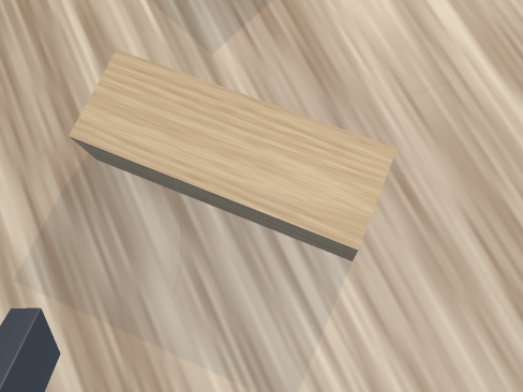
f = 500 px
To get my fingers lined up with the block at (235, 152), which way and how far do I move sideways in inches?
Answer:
left 0.7
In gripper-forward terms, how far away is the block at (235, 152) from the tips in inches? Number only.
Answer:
2.6
